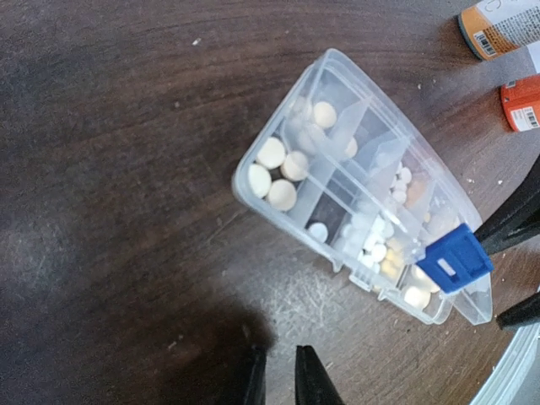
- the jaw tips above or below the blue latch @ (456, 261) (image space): Below
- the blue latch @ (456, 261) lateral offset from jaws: Right by 5.4 cm
